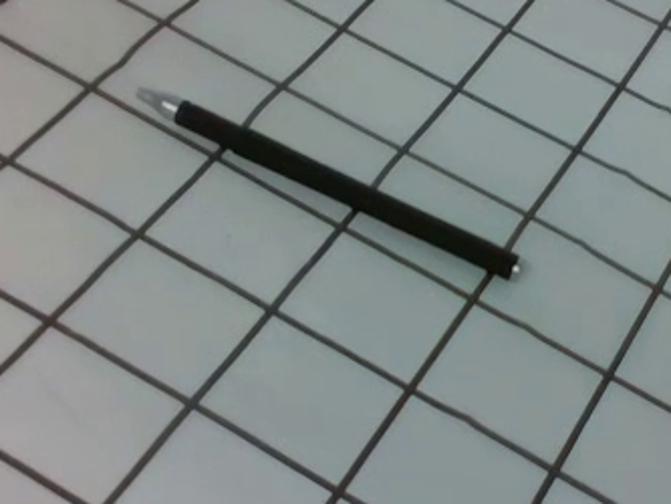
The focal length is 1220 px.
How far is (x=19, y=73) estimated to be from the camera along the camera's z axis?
39.4cm

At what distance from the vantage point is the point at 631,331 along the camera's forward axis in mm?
358

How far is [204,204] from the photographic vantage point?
14.60 inches

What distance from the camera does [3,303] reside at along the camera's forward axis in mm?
347

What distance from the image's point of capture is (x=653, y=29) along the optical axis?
0.43m

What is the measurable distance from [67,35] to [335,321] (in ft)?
0.44

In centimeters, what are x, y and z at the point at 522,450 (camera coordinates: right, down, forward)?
(5.1, 5.5, 33.2)

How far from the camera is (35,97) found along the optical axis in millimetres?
388

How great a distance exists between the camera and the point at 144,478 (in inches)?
12.58

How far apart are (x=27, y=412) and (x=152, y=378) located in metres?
0.03

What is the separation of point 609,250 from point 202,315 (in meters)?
0.13

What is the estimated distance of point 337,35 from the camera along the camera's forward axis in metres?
0.42

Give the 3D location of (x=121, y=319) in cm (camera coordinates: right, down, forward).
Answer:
(-5.9, 1.9, 34.6)

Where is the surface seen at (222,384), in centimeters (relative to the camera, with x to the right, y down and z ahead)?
(-3.1, 3.6, 33.7)

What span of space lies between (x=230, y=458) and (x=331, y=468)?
0.087 ft

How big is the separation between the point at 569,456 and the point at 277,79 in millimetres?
156

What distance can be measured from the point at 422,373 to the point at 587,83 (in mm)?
132

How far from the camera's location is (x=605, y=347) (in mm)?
354
